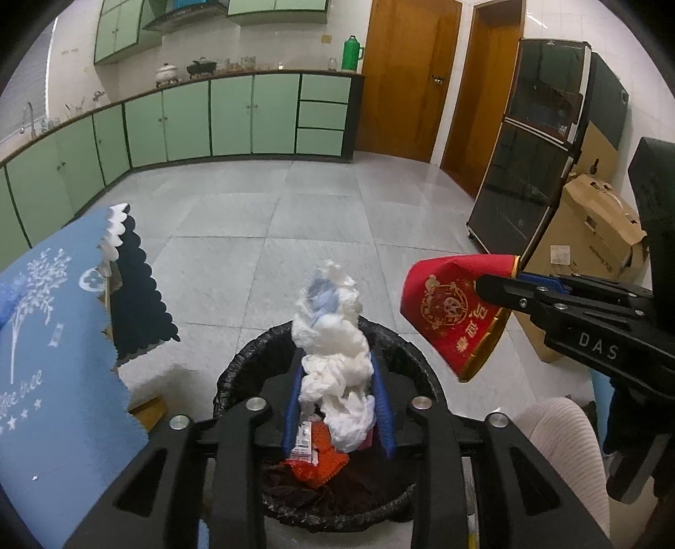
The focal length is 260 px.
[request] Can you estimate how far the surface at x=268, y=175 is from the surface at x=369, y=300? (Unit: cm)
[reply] It's about 124.3 centimeters.
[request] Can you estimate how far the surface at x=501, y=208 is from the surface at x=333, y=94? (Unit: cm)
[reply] It's about 141.5 centimeters.
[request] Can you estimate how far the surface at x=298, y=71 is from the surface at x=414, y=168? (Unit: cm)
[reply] It's about 134.1 centimeters.
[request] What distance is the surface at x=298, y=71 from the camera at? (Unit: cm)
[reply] Close to 136.4 centimeters.
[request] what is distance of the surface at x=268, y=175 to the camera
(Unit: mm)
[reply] Somewhere near 1614 millimeters.
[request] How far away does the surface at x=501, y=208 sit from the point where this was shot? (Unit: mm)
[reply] 1011 millimeters, roughly.
